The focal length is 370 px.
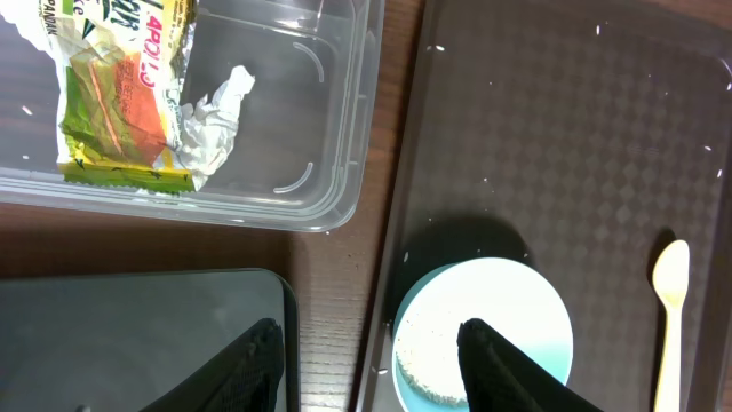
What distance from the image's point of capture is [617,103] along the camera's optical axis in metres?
0.30

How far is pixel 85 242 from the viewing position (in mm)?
233

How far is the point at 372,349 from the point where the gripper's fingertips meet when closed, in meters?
0.18

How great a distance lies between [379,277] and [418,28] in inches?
7.20

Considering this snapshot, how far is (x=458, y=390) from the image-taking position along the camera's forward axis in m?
0.26

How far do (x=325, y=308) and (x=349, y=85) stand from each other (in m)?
0.16

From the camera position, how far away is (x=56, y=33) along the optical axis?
0.15 m

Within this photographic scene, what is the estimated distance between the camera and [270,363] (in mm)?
88

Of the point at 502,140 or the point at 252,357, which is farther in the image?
the point at 502,140

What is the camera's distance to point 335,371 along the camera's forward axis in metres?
0.26

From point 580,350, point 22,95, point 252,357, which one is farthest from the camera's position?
point 580,350

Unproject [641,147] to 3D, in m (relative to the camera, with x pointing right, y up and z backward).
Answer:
(0.224, 0.049, -0.302)

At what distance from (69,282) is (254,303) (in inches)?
4.47

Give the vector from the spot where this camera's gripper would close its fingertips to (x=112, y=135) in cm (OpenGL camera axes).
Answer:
(-11.4, 6.6, -6.9)

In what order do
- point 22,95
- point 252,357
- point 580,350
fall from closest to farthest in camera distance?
1. point 252,357
2. point 22,95
3. point 580,350

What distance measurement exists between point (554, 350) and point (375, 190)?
0.530ft

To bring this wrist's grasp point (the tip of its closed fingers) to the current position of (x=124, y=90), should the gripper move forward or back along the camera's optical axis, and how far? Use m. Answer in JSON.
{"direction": "forward", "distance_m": 0.071}

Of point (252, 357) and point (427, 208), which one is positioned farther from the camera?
point (427, 208)

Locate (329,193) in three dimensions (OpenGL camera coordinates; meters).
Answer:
(-0.027, 0.009, -0.258)

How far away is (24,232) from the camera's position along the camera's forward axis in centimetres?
22.7

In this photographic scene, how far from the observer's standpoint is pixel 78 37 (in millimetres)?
156

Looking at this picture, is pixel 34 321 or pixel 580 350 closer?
pixel 34 321

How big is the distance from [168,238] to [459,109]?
22.1 cm

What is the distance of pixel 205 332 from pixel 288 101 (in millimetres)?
164

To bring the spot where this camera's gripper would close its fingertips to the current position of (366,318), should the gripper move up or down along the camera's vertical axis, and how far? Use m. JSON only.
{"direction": "down", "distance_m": 0.046}

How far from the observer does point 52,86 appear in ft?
0.74

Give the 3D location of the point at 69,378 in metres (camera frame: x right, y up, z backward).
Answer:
(-0.188, -0.107, -0.231)
